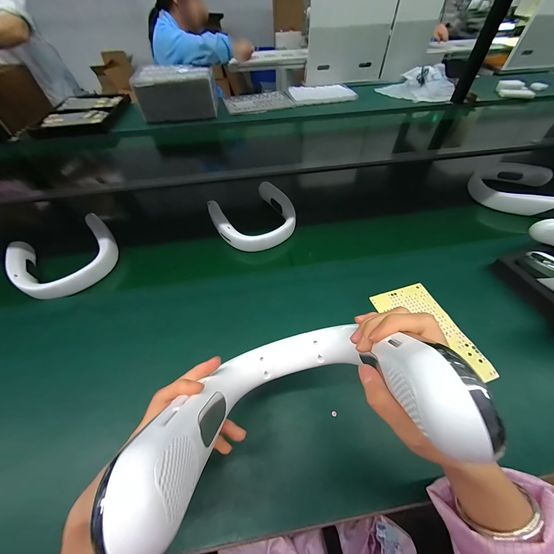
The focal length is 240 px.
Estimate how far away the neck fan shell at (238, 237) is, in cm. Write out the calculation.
Edges: (217, 232), (293, 205)
Actual size ≈ 19.9 cm
Size in the image = √((293 - 217)² + (232 - 205)²) = 81 px
Depth = focal length · actual size / size in the image = 240 · 19.9 / 81 = 59.0 cm
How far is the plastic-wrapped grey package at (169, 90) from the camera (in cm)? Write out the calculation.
Edges: (134, 95), (216, 91)
Actual size ≈ 38.0 cm
Size in the image = √((216 - 134)² + (95 - 91)²) = 82 px
Depth = focal length · actual size / size in the image = 240 · 38.0 / 82 = 111.2 cm
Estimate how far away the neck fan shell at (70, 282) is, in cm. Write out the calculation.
Edges: (9, 279), (115, 240)
Actual size ≈ 25.2 cm
Size in the image = √((115 - 9)² + (279 - 240)²) = 113 px
Depth = focal length · actual size / size in the image = 240 · 25.2 / 113 = 53.5 cm
